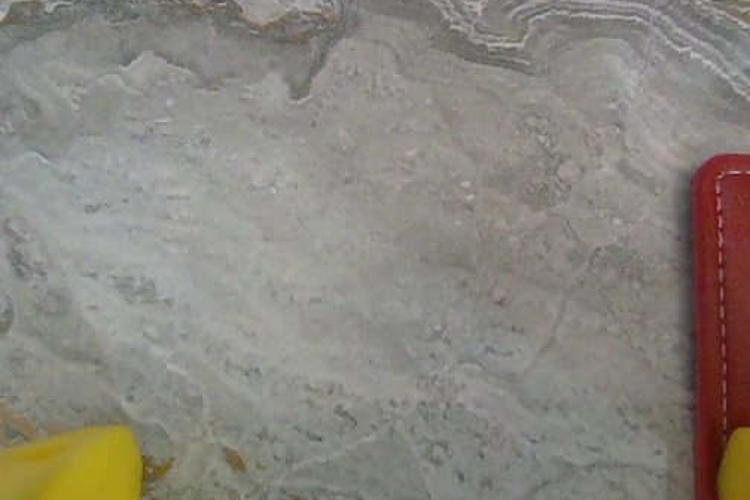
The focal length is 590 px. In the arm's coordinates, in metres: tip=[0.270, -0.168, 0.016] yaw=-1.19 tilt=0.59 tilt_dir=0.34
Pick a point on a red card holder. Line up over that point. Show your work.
Red card holder: pixel (735, 255)
Where the gripper would land: (431, 457)
Error right in the picture ≈ 0.050 m
Error up in the picture ≈ 0.033 m
Picture right, in the arm's axes = (cos(yaw), sin(yaw)) = (cos(-1.19), sin(-1.19)) = (0.372, -0.928)
Picture up, in the arm's axes = (-sin(yaw), cos(yaw)) = (0.928, 0.372)
Move = error right × picture right + error up × picture up = 0.050 × (0.372, -0.928) + 0.033 × (0.928, 0.372) = (0.049, -0.034) m
Target = tip + move = (0.270, -0.168) + (0.049, -0.034) = (0.319, -0.202) m
Distance to move = √(0.049² + (-0.034)²) = 0.060 m
Lined up to begin with (within 0.02 m)? 0.060 ≥ 0.02, so no
